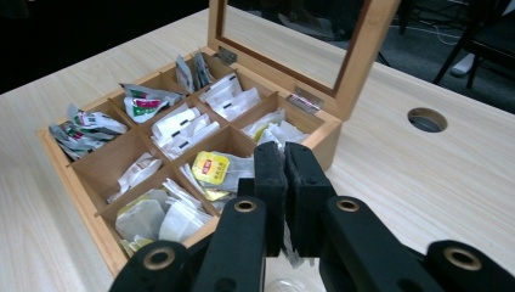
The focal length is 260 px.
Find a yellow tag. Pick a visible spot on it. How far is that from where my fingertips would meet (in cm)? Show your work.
Where the fingertips would meet: at (277, 161), depth ≈ 11.2 cm
Yellow tag: at (209, 167), depth ≈ 24.7 cm
Ahead = object depth − fingertip depth = 24.7 − 11.2 = 13.5 cm
Right of the fingertips ≈ -5.3 cm
Down from the fingertips ≈ 1.4 cm
Distance = √(ahead² + right² + down²) = √(13.5² + (-5.3)² + 1.4²) = 14.6 cm
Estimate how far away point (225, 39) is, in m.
0.353
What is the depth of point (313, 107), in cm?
27.7
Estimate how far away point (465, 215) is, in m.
0.267
